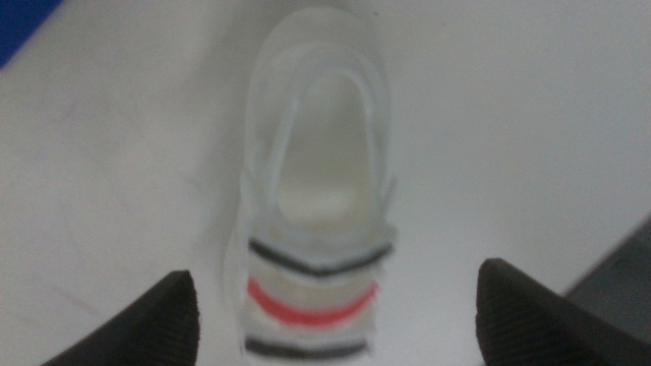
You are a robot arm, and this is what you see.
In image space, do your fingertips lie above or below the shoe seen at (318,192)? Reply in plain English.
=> In the image, the fingertips are below the shoe seen at (318,192).
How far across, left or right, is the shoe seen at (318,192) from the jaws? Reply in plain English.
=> The horizontal offset in the image from the tool tip to the shoe seen at (318,192) is 0.007 m to the left.
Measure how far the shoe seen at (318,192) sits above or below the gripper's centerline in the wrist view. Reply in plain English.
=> In the gripper's own frame, the shoe seen at (318,192)'s up/down displacement from the approach line is 0.015 m up.
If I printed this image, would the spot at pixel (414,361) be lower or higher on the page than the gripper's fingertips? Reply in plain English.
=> The spot at pixel (414,361) is lower in the image.
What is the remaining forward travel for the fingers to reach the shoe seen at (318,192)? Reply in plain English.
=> Along the gripper's pointing direction, the shoe seen at (318,192) lies ahead of the fingertips by 0.034 m.
